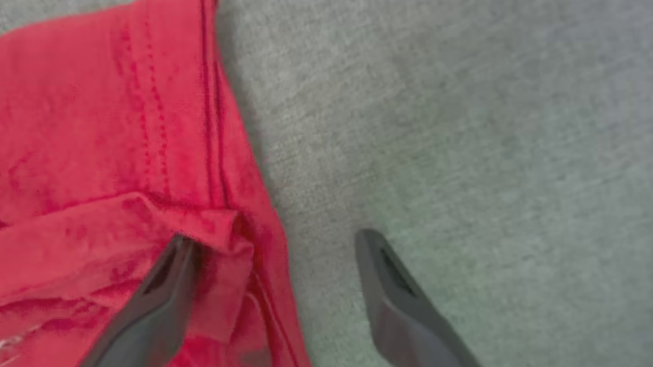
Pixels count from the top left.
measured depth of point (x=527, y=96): 9.8cm
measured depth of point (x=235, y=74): 9.8cm
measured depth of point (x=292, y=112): 9.9cm
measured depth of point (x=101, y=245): 8.8cm
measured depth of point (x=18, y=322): 9.2cm
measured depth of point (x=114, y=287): 9.2cm
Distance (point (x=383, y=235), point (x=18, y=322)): 9.8cm
